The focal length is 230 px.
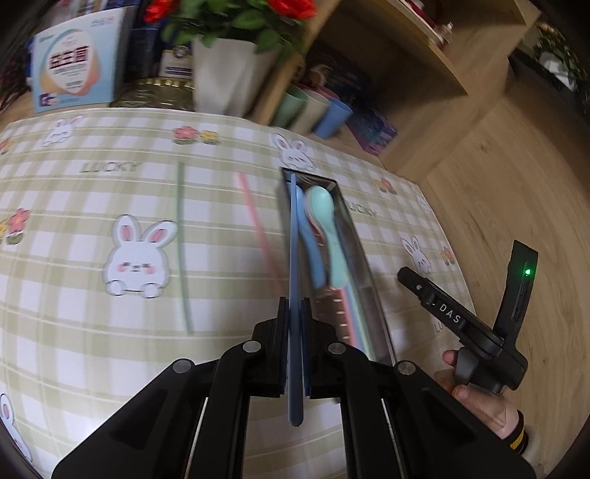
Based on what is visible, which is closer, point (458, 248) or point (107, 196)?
point (107, 196)

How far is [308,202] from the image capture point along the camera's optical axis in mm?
310

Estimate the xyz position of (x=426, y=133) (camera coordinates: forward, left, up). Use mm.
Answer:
(491, -365, 307)

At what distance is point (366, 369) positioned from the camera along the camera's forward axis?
0.06m

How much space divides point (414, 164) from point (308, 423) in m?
0.67

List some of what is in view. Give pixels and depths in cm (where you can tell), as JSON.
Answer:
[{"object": "green chopstick", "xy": [181, 236], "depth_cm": 22.3}, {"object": "blue chopstick", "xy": [293, 236]}, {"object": "pink chopstick", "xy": [256, 225], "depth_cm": 27.5}, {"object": "long metal tray", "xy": [360, 255], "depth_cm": 27.5}]

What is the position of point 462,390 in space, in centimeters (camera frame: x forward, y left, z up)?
(13.1, -15.5, -13.4)

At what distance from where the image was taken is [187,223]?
235mm

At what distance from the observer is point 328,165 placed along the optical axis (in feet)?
1.42

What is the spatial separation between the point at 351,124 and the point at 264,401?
77.9 cm

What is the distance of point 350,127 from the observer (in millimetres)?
681

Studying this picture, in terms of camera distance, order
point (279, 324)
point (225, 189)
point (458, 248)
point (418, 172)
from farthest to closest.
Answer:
1. point (418, 172)
2. point (458, 248)
3. point (225, 189)
4. point (279, 324)

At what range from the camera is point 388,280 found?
1.081 feet

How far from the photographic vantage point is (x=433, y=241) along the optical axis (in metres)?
0.49

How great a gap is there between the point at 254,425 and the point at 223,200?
0.836 feet

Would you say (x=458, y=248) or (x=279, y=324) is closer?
(x=279, y=324)

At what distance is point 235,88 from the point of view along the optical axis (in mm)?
333

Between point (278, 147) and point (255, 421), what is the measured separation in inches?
16.06
